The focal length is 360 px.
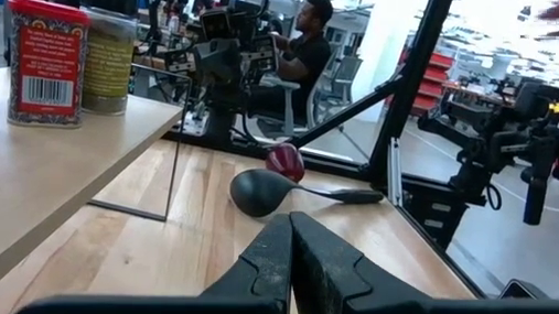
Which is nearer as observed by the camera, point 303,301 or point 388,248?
point 303,301

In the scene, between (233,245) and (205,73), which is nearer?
(233,245)

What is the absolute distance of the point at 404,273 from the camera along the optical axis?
0.459 metres

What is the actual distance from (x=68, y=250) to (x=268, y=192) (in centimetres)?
25.6

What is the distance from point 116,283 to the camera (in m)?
0.310

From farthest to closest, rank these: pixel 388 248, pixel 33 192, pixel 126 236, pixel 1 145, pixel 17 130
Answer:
pixel 388 248 → pixel 126 236 → pixel 17 130 → pixel 1 145 → pixel 33 192

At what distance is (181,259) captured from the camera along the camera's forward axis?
0.366 m

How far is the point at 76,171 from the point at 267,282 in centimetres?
15.8

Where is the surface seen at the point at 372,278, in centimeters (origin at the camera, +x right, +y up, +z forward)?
(1.7, -2.2, 6.6)

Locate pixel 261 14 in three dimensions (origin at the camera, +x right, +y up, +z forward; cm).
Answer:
(-3.0, 23.4, 59.3)

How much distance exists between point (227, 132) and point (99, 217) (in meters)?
0.378

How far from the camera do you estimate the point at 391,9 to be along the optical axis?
4.063 metres

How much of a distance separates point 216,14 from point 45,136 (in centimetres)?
41.1

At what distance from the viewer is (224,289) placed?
0.061m

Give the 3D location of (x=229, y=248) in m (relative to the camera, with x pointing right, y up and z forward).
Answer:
(-0.058, -0.106, 0.409)

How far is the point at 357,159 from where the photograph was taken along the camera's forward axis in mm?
850

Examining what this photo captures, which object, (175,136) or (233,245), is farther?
(175,136)

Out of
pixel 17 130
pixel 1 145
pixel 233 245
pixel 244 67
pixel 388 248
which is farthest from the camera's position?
pixel 244 67

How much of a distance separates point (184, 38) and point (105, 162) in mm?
444

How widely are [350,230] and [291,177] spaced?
5.75 inches

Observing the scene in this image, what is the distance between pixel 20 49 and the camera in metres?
0.202

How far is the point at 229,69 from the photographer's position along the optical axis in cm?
54.9

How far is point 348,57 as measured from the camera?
167.78 inches
